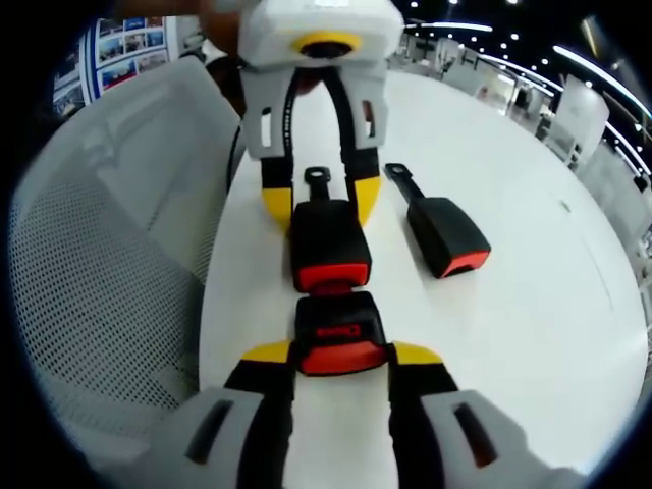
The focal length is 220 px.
The distance from the camera to the spot at (437,152) comes out to 284 millimeters.
The estimated depth of the spot at (341,123) from the camera is 130 millimeters.
Measured from the camera, the spot at (370,151) is 136 millimeters away.
Measured from the camera, the closer of the spot at (440,181) and the spot at (303,402) is the spot at (303,402).
